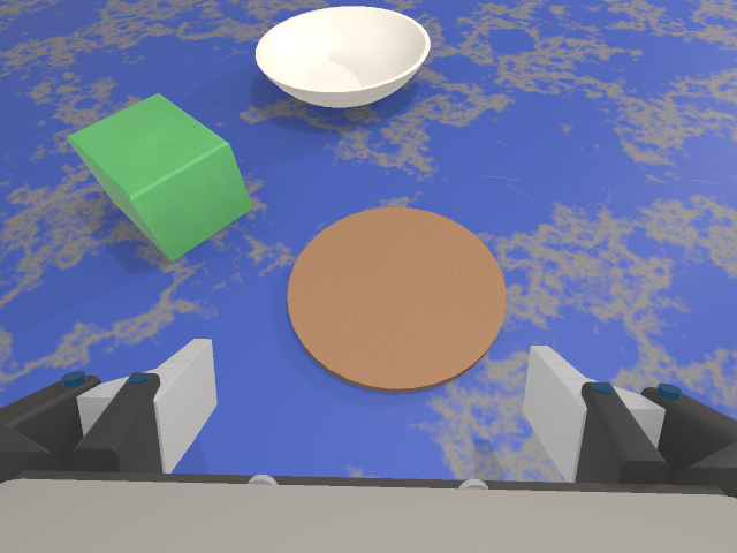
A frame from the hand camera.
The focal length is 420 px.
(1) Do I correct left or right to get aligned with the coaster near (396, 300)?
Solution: right
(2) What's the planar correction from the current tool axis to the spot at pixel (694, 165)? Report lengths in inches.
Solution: 7.2 right; 2.4 up
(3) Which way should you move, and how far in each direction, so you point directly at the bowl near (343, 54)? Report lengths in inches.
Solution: 0.9 left; 5.6 up
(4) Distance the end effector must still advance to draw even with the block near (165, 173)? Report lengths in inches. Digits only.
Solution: 2.9
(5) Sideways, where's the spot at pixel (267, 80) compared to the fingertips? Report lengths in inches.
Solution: 3.1 left
